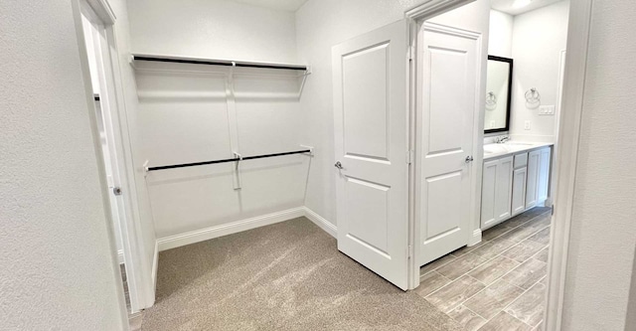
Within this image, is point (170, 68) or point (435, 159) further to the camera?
point (170, 68)

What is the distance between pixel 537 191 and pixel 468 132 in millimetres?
1820

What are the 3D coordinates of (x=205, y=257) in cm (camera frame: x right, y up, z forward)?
(-112, -92, 277)

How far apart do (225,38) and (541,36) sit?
395 cm

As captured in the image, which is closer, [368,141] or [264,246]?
[368,141]

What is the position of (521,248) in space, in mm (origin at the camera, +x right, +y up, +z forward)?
(1981, -814, 2707)

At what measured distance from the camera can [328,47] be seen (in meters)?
2.82

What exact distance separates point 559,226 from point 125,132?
2466 millimetres

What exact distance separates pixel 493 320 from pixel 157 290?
249 cm

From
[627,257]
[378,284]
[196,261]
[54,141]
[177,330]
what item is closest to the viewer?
[54,141]

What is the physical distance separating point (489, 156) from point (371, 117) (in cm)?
150

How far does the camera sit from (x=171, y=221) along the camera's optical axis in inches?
118

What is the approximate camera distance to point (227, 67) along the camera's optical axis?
3.04 metres

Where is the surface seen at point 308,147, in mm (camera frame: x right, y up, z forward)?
(-118, 223, 3469)

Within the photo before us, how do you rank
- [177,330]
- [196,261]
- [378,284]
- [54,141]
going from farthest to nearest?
[196,261], [378,284], [177,330], [54,141]

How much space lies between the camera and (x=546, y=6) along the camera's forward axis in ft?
11.5

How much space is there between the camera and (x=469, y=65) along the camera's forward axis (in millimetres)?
2502

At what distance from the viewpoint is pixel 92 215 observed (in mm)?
1021

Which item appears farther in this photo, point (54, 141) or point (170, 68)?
point (170, 68)

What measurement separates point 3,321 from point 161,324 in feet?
5.58

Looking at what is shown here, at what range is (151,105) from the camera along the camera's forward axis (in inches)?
108

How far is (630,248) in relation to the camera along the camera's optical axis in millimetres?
1014

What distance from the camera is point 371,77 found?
2164mm
